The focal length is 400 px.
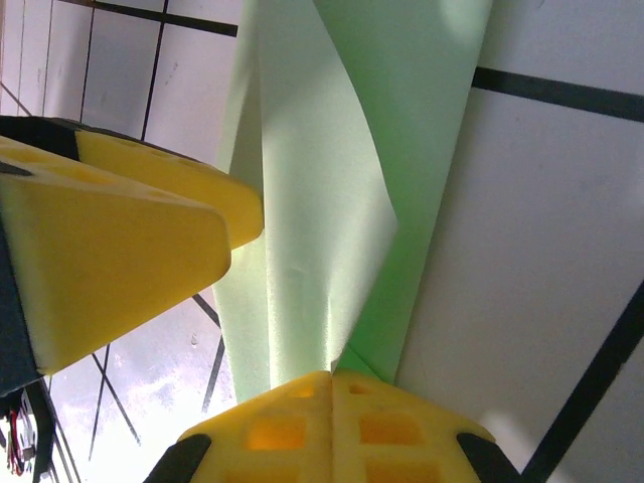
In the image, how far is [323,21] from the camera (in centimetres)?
10.5

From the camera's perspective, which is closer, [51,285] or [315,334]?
[51,285]

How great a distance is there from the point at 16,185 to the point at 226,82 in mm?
99

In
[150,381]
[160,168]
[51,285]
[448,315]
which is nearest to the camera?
[51,285]

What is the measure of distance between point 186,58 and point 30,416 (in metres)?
0.34

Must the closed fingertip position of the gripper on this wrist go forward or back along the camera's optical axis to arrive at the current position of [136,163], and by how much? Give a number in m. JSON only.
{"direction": "forward", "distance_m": 0.027}

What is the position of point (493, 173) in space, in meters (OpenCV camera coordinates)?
(0.035, -0.015, 0.080)

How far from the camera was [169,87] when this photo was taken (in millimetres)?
174

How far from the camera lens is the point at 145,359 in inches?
7.78

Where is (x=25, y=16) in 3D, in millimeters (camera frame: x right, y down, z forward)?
(-271, -210, 361)

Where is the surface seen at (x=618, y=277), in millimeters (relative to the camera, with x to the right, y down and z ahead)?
(50, 5, 66)

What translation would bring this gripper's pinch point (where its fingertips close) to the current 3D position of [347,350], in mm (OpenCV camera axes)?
(5, -7, 9)

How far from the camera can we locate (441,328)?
0.291ft

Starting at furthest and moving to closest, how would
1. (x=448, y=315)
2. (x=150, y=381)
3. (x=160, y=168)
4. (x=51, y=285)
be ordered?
1. (x=150, y=381)
2. (x=160, y=168)
3. (x=448, y=315)
4. (x=51, y=285)

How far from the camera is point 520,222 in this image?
77mm

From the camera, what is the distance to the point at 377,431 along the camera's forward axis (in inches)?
2.85

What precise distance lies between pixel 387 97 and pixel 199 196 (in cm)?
6.2

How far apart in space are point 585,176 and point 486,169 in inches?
0.69

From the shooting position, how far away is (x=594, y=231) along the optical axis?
69mm

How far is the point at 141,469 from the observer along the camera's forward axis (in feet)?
0.67

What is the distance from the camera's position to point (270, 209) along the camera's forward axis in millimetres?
116

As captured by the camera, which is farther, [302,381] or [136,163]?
[136,163]

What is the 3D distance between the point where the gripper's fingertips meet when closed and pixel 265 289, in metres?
0.05

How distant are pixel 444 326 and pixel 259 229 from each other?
0.06m

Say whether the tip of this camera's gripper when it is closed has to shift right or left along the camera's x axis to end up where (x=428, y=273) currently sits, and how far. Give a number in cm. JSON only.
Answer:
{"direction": "right", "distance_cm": 2.2}

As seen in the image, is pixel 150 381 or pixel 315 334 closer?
pixel 315 334

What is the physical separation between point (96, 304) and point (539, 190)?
84 mm
